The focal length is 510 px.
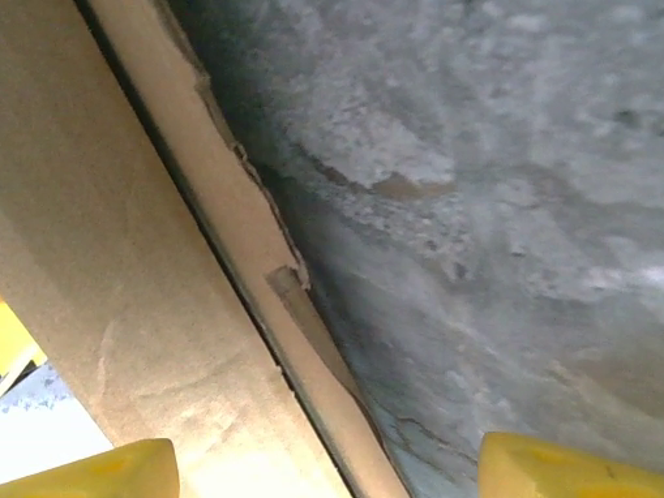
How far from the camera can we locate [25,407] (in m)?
0.706

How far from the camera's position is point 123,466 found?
77 mm

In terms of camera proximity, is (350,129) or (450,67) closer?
(450,67)

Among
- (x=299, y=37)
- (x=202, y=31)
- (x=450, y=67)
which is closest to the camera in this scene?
(x=450, y=67)

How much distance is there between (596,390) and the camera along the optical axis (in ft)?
0.255

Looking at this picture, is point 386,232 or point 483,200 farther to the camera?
point 386,232

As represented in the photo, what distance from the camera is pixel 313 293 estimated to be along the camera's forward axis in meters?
0.141

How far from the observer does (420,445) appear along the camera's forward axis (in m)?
0.139

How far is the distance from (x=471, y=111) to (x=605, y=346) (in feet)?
0.125

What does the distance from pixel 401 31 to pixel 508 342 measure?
0.175ft

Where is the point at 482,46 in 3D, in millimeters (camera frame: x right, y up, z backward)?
(18, 25, -63)

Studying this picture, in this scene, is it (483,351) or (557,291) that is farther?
(483,351)

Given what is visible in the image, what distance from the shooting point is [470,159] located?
74mm

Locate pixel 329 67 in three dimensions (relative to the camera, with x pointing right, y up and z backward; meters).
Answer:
(0.000, 0.030, -0.086)

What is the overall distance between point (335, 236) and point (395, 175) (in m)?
0.031

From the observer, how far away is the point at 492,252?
0.262 feet

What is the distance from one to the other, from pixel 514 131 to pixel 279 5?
4.7cm

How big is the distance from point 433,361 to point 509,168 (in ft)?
0.179

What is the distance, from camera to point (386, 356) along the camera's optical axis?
0.415 ft

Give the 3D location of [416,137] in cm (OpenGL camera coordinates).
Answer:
(1.3, 1.7, -7.9)

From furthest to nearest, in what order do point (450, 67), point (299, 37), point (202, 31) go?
point (202, 31), point (299, 37), point (450, 67)

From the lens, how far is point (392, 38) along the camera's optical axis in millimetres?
73

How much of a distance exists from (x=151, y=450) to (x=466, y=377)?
0.202 ft
